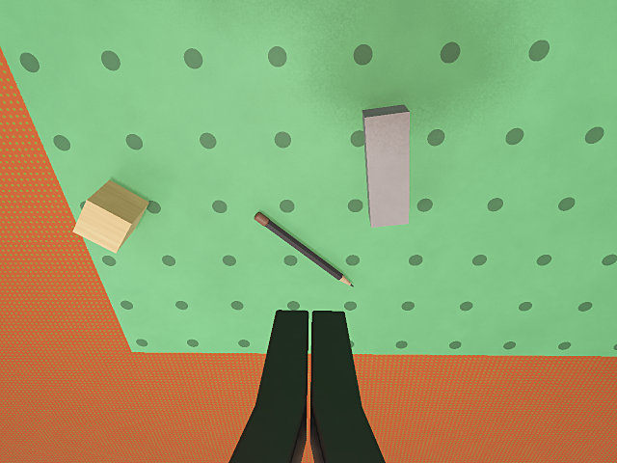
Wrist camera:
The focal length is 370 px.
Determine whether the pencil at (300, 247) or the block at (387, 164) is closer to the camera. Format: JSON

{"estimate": "block"}

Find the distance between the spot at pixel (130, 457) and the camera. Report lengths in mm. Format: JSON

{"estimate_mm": 2113}

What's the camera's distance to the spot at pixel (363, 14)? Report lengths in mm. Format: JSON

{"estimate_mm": 239}

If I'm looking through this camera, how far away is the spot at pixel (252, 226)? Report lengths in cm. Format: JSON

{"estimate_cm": 33.1}

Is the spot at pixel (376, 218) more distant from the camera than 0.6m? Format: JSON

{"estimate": false}

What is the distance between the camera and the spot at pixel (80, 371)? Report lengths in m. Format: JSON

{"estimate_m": 1.691}

